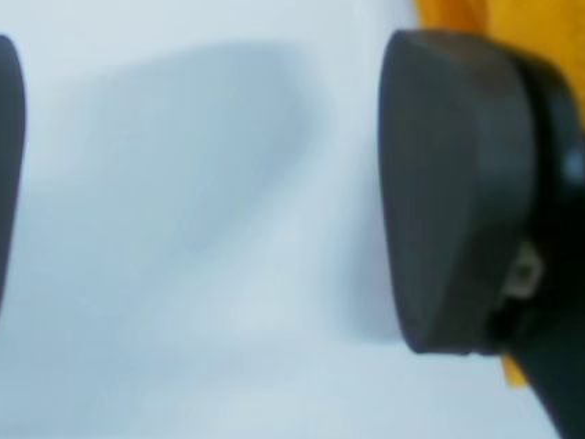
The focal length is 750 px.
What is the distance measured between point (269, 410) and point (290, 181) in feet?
0.195

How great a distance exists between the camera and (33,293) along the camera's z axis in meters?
0.194

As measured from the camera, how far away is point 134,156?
171mm

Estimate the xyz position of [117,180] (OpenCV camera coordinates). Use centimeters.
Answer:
(-4.1, -0.9, 17.4)

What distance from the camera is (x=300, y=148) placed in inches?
6.30

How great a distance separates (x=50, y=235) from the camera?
0.186 meters

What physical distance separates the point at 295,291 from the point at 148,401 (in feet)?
0.177

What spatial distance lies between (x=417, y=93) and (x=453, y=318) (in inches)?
1.09

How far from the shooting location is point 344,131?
156 mm

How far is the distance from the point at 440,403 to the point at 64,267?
0.312ft

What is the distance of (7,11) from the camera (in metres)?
0.165

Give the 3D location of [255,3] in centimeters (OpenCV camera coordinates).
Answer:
(-0.8, -4.4, 15.0)

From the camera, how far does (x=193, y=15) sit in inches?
6.06

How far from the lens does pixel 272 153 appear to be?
16.2 centimetres

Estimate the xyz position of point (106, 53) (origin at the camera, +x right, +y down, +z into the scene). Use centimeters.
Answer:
(-4.2, -3.7, 16.2)

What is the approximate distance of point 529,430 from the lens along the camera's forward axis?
0.172 meters
